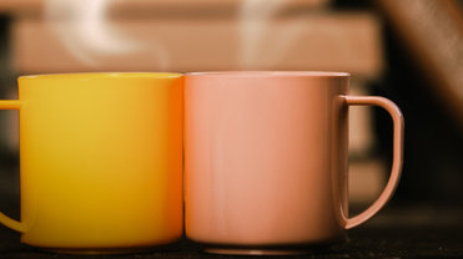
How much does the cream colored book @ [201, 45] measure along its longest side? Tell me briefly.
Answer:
Estimated 8.8 inches.
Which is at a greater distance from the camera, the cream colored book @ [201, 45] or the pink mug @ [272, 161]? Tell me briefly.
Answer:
The cream colored book is the more distant one.
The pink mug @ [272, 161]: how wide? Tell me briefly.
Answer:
Something like 3.2 inches.
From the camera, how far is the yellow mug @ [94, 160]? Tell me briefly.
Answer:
Estimated at 21.9 inches.
